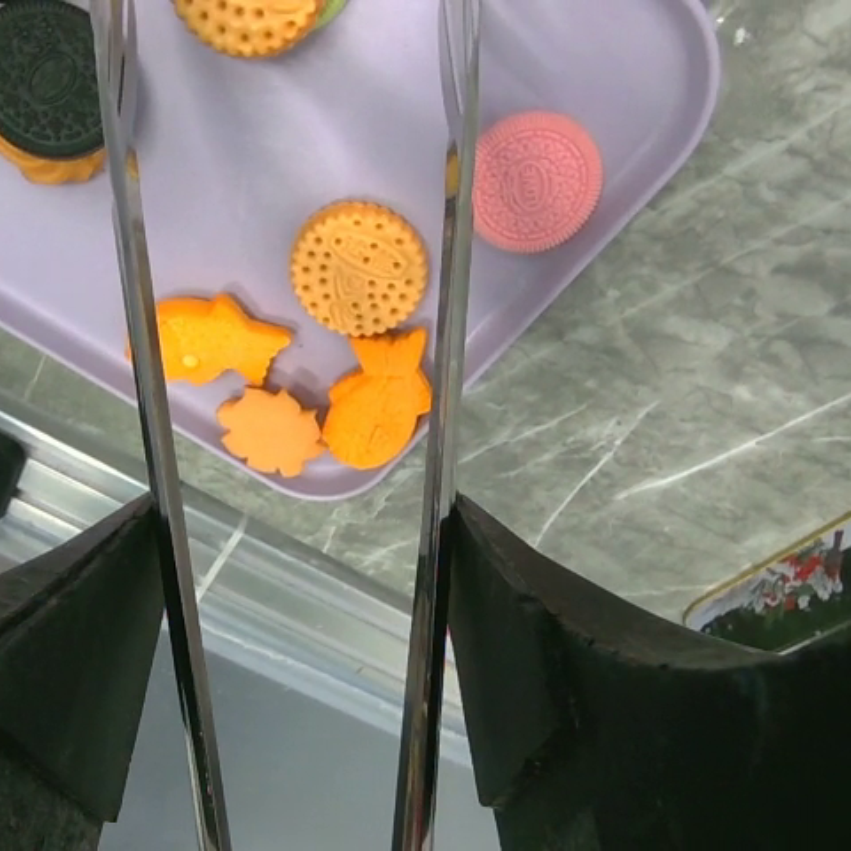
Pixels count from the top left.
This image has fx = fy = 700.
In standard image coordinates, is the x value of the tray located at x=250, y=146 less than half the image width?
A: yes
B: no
A
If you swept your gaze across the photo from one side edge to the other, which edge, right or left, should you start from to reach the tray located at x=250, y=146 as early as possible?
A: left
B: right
A
